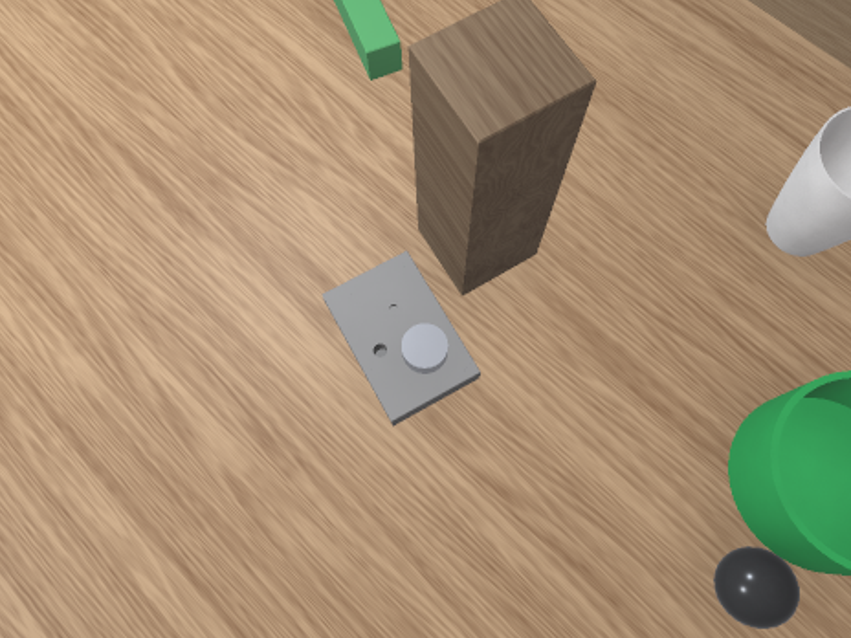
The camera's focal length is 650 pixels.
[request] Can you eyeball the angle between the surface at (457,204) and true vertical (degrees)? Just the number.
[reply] 0
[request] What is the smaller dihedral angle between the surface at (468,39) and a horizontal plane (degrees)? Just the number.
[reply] 0
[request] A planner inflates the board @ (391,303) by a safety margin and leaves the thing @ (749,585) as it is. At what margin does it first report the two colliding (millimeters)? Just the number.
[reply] 174
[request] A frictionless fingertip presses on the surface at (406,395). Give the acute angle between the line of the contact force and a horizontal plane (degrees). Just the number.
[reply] 90
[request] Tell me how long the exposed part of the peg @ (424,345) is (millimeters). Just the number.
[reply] 14
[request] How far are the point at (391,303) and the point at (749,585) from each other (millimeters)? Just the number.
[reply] 259
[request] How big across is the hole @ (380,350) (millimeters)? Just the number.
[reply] 9
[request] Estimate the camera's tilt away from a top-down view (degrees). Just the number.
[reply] 19
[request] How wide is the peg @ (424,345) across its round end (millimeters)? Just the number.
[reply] 29
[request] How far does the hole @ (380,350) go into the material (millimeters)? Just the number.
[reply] 12
